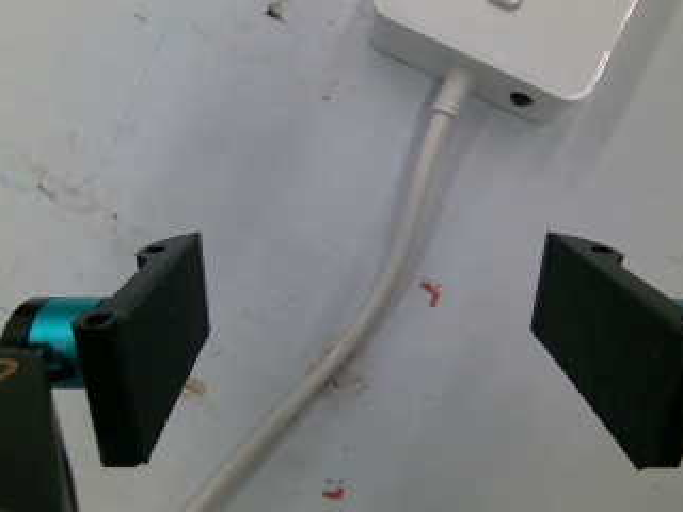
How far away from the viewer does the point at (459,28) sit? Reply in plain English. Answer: Roughly 165 mm from the viewpoint.
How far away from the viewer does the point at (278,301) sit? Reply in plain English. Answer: Roughly 200 mm from the viewpoint.
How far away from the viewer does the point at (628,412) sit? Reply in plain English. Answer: Roughly 80 mm from the viewpoint.
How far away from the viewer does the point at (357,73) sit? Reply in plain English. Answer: Roughly 195 mm from the viewpoint.
